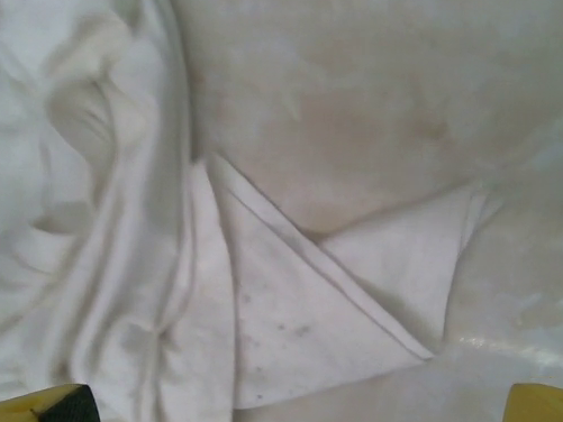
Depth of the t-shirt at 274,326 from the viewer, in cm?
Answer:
About 24.9 cm
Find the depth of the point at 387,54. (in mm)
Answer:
About 266 mm
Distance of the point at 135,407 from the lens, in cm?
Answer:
About 23.8 cm
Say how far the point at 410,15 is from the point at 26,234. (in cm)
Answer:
About 27.8 cm
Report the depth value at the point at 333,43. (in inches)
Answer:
About 10.8 in
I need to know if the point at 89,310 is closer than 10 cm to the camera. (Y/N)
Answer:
N
